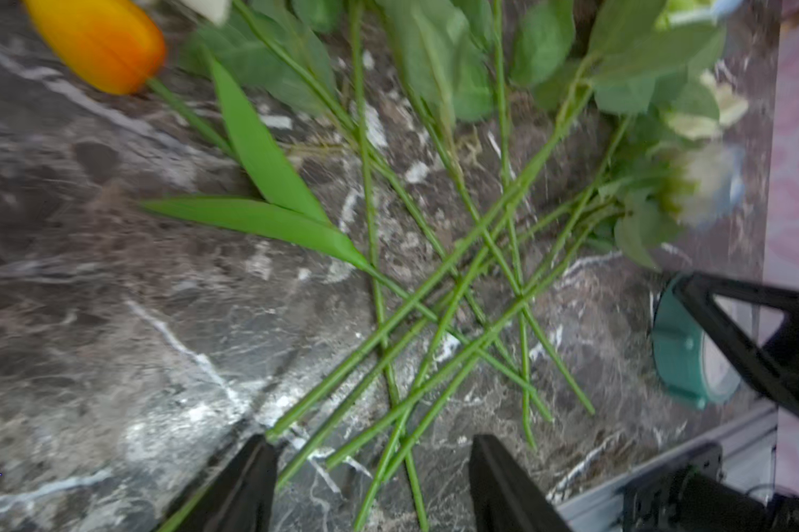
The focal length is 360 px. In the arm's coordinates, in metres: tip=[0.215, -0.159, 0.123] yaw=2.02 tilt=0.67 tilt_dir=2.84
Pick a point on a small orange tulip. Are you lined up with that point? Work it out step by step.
Small orange tulip: pixel (101, 34)
Spot straight below the gripper: (274, 349)
Error right in the picture ≈ -0.070 m
Error up in the picture ≈ 0.125 m
Picture right, in the arm's axes = (cos(yaw), sin(yaw)) = (cos(2.02), sin(2.02)) = (-0.434, 0.901)
Picture up, in the arm's axes = (-sin(yaw), cos(yaw)) = (-0.901, -0.434)
Move = error right × picture right + error up × picture up = -0.070 × (-0.434, 0.901) + 0.125 × (-0.901, -0.434) = (-0.082, -0.117) m
Goal = tip + move = (0.215, -0.159) + (-0.082, -0.117) = (0.133, -0.276) m
Length of the move = √((-0.082)² + (-0.117)²) = 0.143 m
Lined up (within 0.02 m)? 0.143 ≥ 0.02, so no
